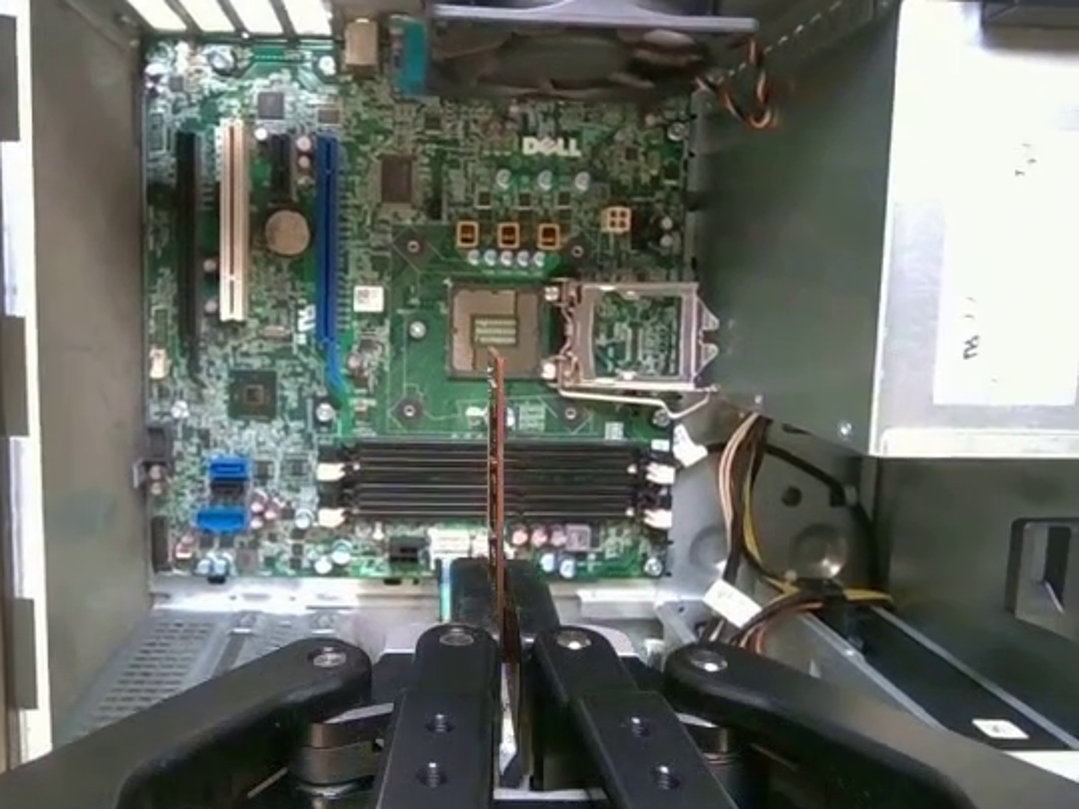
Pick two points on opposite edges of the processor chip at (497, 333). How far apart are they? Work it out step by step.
True size ≈ 4.0 cm
Edges: (452, 333), (540, 333)
Apparent size = 540 − 452 = 88 px
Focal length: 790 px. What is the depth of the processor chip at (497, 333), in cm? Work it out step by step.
Depth = focal length × true size ÷ apparent size = 790 × 4.0 ÷ 88 = 35.9 cm
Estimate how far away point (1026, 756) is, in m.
0.240
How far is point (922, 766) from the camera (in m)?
0.084
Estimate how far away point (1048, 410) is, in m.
0.231
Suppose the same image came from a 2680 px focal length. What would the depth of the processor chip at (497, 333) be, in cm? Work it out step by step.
Depth = focal length × true size ÷ apparent size = 2680 × 4.0 ÷ 88 = 121.8 cm
